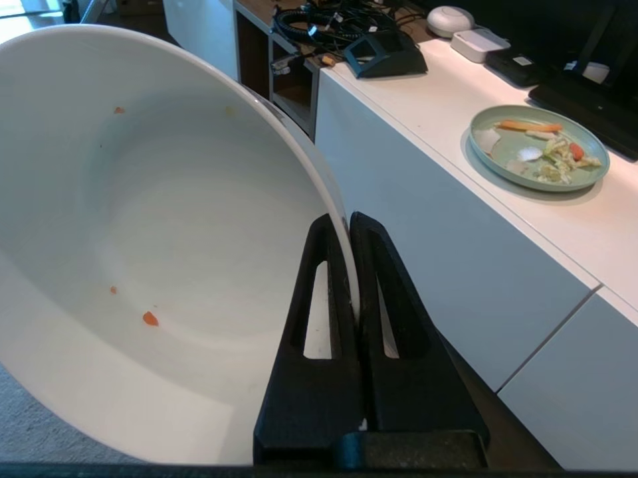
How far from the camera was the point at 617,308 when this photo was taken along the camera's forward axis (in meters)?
0.474

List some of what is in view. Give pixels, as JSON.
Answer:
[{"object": "dish", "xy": [85, 220]}]

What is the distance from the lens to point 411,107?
713mm

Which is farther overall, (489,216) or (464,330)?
(464,330)

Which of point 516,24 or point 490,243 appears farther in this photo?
point 516,24

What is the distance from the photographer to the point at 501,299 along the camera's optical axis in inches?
24.13

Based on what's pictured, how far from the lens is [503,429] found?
2.537 ft

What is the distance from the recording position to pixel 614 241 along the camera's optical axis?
54.1 centimetres

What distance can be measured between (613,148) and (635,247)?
21.7cm

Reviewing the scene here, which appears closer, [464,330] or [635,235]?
[635,235]

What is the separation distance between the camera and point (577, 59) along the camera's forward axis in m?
0.787

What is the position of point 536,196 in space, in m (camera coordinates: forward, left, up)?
(0.586, -0.295, 0.058)

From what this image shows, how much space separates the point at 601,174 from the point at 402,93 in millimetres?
328

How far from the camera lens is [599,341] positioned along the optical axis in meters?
0.503

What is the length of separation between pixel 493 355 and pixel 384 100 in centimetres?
44.7

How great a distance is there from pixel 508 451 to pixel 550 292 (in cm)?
37.5

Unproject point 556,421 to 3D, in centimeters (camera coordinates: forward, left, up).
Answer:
(60.8, -33.6, -25.9)

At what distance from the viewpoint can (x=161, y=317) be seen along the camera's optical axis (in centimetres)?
19.3
